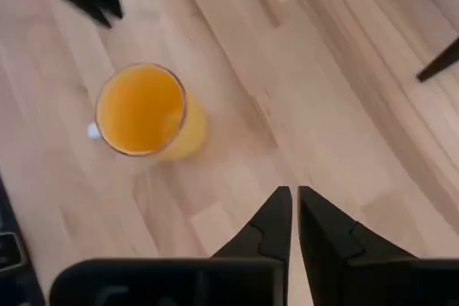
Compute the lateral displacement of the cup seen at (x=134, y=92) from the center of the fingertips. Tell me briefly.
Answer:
From here, 14.9cm to the left.
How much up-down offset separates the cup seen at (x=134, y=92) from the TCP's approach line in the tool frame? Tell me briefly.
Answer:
It's 0.6cm up.
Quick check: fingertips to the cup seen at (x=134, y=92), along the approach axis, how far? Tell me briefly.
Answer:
19.6cm.
